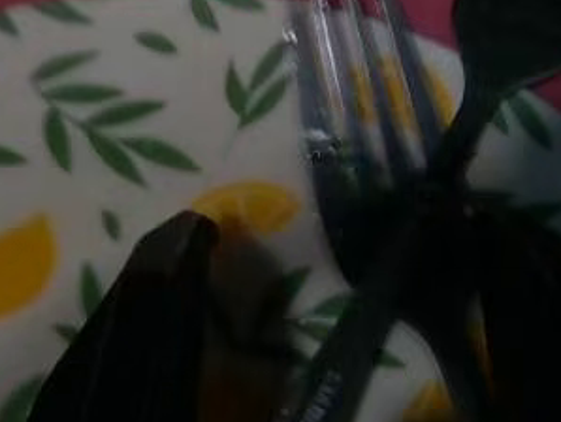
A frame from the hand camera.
- Let me know the depth of the spot at (511, 121). In centimetres, please. Digits only.
= 12.6
- Distance of the spot at (64, 309) from camera < 23 cm? True or false?
= True.
- The spot at (400, 253) vs the spot at (130, 81), which is nearer the lens?
= spot at (400, 253)
